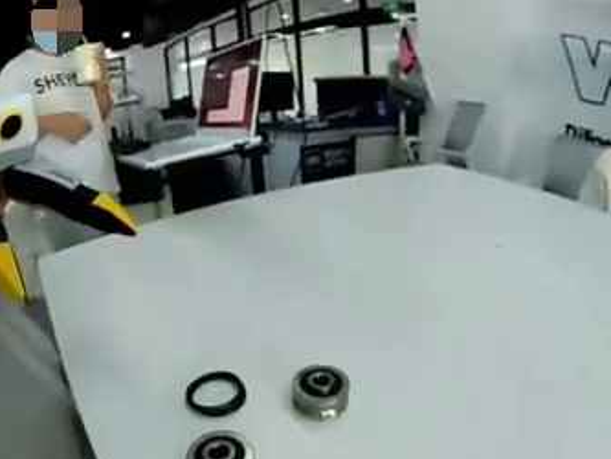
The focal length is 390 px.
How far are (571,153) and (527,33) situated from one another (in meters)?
0.788

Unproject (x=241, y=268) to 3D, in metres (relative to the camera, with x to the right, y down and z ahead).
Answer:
(-0.081, 0.050, 0.485)

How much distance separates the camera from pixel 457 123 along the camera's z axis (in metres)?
2.285

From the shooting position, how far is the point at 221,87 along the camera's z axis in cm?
94.4

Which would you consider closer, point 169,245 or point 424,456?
point 424,456

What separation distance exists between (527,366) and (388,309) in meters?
0.157

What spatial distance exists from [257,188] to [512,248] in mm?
674

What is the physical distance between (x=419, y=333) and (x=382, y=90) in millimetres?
3158

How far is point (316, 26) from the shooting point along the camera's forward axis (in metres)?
3.893

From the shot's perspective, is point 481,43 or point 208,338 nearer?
point 208,338

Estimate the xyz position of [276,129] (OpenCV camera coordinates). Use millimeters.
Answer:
(-174, -636, 2401)

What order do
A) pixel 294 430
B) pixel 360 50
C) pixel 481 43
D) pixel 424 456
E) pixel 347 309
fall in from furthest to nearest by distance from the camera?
1. pixel 360 50
2. pixel 481 43
3. pixel 347 309
4. pixel 294 430
5. pixel 424 456

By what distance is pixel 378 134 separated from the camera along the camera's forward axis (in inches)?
99.15

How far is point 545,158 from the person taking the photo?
6.882 ft

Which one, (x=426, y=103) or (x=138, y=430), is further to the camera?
(x=426, y=103)

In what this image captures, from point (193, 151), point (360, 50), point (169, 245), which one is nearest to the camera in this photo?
point (169, 245)

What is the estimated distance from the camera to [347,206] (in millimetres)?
747

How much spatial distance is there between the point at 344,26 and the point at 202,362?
407.3 centimetres

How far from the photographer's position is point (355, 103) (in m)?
3.339

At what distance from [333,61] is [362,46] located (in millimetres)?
410

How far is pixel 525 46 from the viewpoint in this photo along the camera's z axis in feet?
6.513

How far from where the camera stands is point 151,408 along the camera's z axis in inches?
9.98

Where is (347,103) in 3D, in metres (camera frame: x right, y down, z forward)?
(0.394, -1.144, 3.387)
